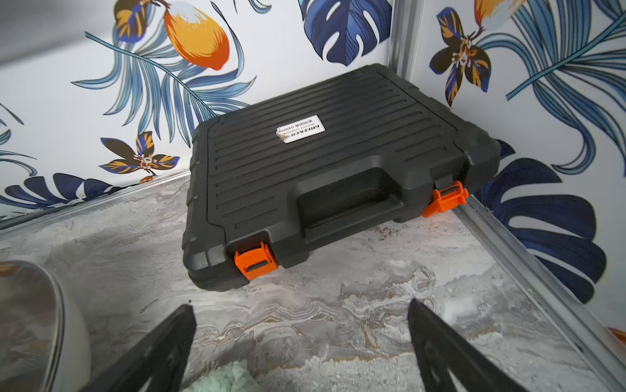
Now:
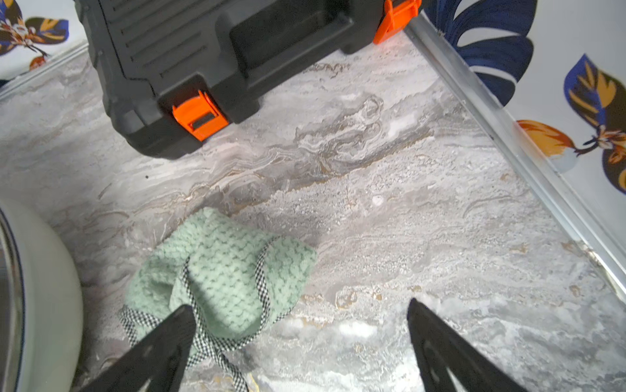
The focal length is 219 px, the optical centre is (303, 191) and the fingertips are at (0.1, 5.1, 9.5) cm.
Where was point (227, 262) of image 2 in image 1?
out of view
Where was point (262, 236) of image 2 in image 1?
out of view
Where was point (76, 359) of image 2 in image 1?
out of view
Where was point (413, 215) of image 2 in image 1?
out of view
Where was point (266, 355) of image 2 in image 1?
out of view
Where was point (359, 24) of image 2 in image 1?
[409, 206]
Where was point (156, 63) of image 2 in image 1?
[234, 214]
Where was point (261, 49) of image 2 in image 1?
[320, 208]
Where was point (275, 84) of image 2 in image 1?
[327, 242]
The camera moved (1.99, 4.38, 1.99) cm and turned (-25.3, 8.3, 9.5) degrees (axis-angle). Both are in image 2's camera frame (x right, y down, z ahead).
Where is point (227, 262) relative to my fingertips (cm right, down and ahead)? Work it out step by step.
In image 1: out of view, so can't triangulate
Depth by eye: about 18.7 cm
Right of the camera: about -6.5 cm
Down from the camera: about 5.6 cm
From the fingertips = (right, down, depth) - fingertips = (-6.5, 5.6, 18.7) - (0.1, 5.1, 9.5) = (-6.6, 0.5, 9.2) cm
Between the fingers? no
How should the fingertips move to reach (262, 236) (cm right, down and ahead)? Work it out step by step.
In image 1: out of view, so can't triangulate
Depth by eye: about 20.6 cm
Right of the camera: about -3.9 cm
Down from the camera: about 3.9 cm
From the fingertips = (right, down, depth) - fingertips = (-3.9, 3.9, 20.6) - (0.1, 5.1, 9.5) = (-4.0, -1.2, 11.1) cm
Between the fingers? no
